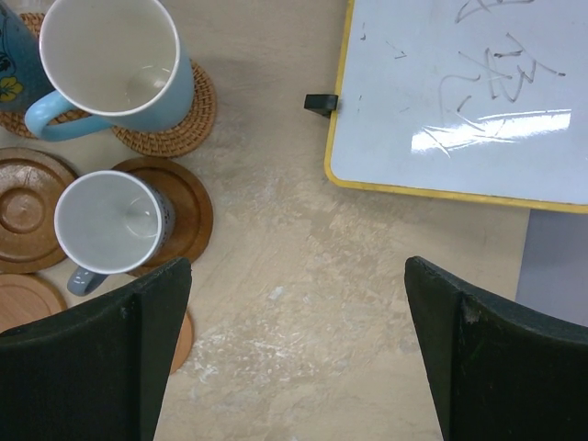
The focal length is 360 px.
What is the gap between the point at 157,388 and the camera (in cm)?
11.5

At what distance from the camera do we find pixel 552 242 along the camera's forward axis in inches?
15.24

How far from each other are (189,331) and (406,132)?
0.26m

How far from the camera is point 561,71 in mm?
245

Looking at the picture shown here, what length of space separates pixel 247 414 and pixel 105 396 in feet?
0.99

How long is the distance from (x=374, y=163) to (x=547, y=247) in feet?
0.78

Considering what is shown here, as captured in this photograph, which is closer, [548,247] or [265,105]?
[265,105]

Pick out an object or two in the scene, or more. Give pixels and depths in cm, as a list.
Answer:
- whiteboard (459, 92): 27.5 cm

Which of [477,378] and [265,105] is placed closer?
[477,378]

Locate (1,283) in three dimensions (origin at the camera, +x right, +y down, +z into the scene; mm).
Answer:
(-264, 51, 314)

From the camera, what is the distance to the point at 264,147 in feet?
1.12

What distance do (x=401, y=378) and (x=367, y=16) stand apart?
343mm

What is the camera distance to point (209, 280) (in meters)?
0.34

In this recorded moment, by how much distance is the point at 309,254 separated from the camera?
0.35 metres

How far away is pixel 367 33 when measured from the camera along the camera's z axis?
309mm

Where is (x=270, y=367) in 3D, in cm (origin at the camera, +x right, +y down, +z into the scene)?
(-2.9, 13.8, 35.0)

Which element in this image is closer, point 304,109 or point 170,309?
point 170,309

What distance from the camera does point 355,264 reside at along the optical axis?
355mm
